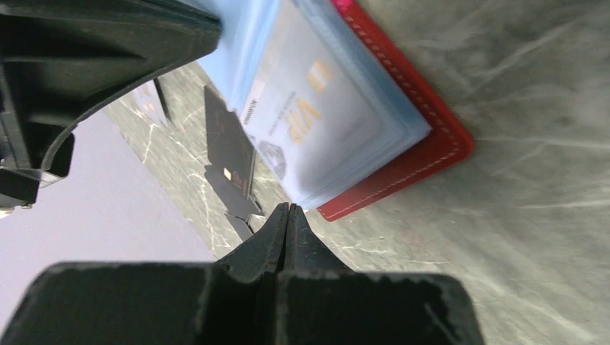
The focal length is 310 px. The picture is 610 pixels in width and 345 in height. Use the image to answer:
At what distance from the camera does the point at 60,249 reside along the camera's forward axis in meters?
0.55

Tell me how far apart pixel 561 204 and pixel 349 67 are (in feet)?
0.23

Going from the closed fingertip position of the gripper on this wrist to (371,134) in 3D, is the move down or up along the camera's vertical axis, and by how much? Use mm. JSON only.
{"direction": "up", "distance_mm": 31}

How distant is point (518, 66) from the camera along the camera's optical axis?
7.3 centimetres

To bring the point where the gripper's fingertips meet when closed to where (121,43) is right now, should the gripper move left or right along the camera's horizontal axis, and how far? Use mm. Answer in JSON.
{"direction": "left", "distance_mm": 72}

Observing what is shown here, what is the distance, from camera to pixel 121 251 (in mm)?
588

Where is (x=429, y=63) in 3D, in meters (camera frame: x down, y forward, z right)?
(-0.032, 0.089, 0.036)

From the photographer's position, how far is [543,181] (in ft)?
0.28

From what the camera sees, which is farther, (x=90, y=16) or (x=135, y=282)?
(x=90, y=16)

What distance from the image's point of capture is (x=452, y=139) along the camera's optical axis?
94 mm

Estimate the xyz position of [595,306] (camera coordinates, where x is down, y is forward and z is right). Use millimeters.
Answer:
(40, 93, 88)

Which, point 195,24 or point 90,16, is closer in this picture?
point 90,16

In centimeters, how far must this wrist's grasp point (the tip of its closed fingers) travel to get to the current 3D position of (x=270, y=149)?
3.6

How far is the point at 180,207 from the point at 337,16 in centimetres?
57.7

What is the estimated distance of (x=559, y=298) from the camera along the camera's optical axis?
0.331 feet

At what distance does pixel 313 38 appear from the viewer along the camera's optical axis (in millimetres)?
104

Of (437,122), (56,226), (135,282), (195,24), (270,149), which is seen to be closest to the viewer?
(135,282)

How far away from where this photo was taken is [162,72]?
150mm

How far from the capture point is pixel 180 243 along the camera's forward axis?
0.63 metres

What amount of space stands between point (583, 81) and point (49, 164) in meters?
0.22

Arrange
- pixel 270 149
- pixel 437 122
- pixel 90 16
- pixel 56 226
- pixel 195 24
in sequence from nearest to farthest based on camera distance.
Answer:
pixel 437 122 → pixel 90 16 → pixel 195 24 → pixel 270 149 → pixel 56 226

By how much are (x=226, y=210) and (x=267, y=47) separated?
0.855 ft

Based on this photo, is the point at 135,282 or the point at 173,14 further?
the point at 173,14

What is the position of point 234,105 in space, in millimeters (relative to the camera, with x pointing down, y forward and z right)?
(-37, 167, -38)

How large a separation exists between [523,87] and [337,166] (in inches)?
2.77

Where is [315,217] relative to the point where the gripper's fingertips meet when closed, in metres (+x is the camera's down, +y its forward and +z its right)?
(0.010, 0.049, 0.013)

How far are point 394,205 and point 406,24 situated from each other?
0.07 m
